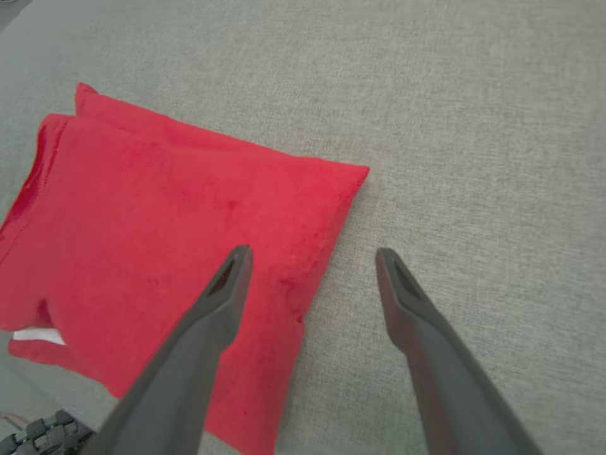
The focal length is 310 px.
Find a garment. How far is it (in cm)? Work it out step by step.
Location: (151, 228)
Opposite edges: (109, 392), (199, 128)
Apparent size = √((199 - 109)² + (392 - 128)²) = 279 px
Physical size ≈ 15.9 cm
Distance = focal length × physical size / apparent size = 310 × 15.9 / 279 = 17.7 cm
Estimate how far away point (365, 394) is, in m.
0.147
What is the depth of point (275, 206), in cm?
15.4
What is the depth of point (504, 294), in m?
0.142
